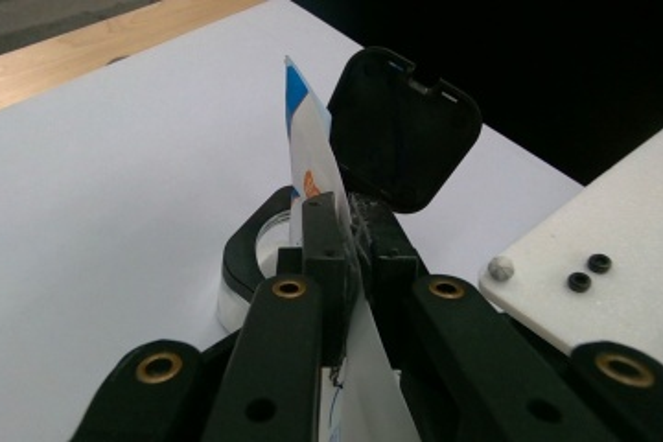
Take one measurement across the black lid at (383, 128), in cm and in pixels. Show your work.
Actual size ≈ 7.4 cm
Edge pixels: (331, 98), (454, 169)
Size in the image = √((454 − 331)² + (169 − 98)²) = 142 px
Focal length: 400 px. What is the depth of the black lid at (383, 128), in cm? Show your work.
Distance from the camera = focal length × actual size ÷ size in the image = 400 × 7.4 ÷ 142 = 20.8 cm
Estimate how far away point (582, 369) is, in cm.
5.9
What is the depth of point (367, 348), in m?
0.079
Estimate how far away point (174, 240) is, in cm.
28.6
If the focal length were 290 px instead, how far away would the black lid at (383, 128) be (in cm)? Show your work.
Distance from the camera = focal length × actual size ÷ size in the image = 290 × 7.4 ÷ 142 = 15.1 cm
